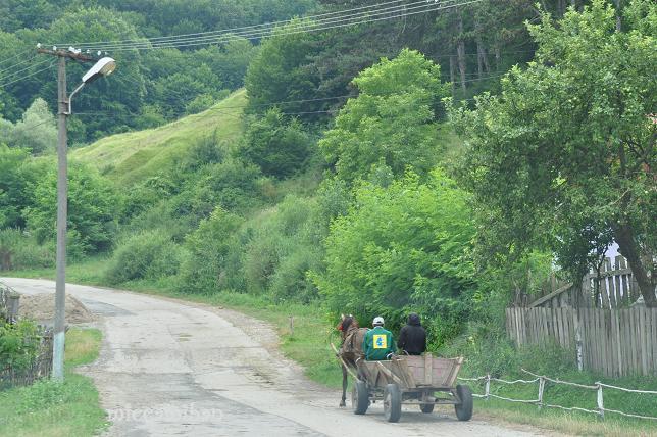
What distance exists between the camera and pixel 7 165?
7894 centimetres

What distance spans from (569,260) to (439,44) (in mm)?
50821

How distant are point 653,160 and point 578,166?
1269mm

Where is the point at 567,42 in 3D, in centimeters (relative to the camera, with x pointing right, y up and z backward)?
(408, 300, -1659)

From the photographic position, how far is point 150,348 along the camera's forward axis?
114ft

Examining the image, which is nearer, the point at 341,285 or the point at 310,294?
the point at 341,285

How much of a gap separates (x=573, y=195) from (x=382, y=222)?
33.6 feet

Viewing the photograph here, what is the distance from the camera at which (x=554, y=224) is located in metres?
16.6

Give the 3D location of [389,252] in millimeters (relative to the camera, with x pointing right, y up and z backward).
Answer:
(1540, -867, -24688)

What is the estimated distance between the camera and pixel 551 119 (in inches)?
647

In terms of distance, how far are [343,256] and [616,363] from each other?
32.9 feet

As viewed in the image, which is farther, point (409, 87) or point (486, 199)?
point (409, 87)

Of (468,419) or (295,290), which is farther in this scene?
(295,290)

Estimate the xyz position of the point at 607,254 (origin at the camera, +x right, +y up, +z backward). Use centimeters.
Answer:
(673, -87, -2347)

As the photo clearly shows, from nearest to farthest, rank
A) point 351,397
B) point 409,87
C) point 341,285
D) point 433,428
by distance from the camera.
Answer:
1. point 433,428
2. point 351,397
3. point 341,285
4. point 409,87

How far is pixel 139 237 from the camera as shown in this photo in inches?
2468

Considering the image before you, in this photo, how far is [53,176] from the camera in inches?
2950

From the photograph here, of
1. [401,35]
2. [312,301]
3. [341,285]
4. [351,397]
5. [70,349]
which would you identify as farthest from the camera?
[401,35]

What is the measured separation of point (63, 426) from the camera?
16.9 metres

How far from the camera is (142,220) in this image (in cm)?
7488

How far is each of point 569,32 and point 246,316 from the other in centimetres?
2997

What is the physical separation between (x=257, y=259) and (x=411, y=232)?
1071 inches

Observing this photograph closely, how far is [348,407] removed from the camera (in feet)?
68.2
